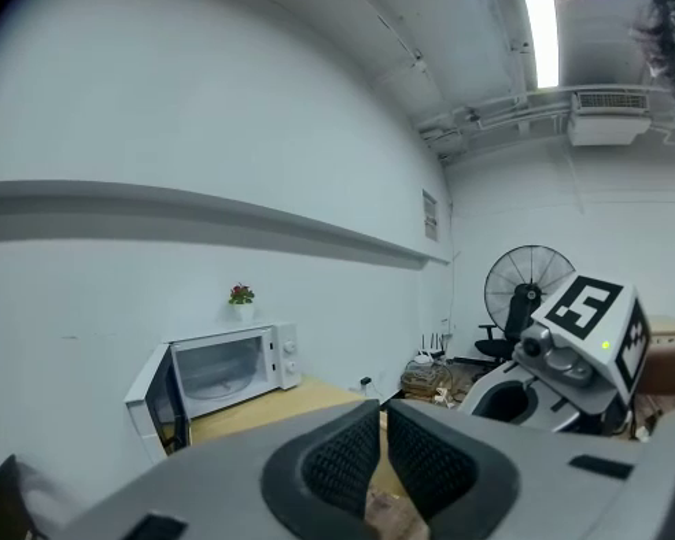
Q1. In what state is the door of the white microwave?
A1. Wide open

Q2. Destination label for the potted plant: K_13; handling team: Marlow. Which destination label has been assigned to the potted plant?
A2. The destination label assigned to the potted plant is K_13.

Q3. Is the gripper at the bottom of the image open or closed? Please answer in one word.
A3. Closed

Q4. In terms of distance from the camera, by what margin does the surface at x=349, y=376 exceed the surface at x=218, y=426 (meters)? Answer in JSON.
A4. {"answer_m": 0.88}

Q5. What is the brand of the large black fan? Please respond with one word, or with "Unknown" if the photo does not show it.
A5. Unknown

